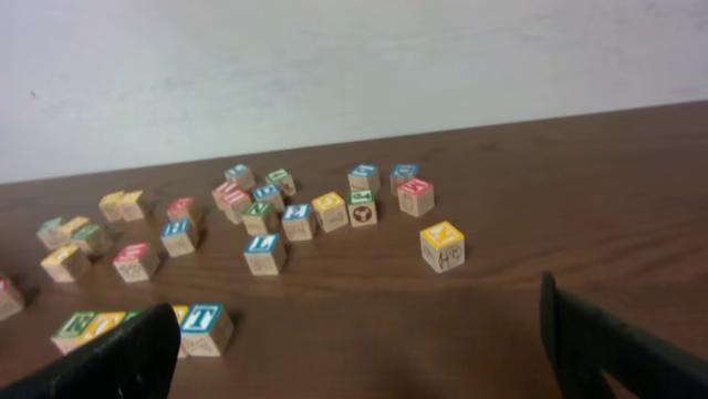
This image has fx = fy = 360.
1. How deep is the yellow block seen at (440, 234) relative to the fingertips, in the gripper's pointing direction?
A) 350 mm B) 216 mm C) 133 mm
B) 216 mm
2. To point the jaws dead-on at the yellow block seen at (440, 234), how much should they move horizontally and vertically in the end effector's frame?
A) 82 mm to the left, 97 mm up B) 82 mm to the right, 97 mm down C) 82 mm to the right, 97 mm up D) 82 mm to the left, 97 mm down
B) 82 mm to the right, 97 mm down
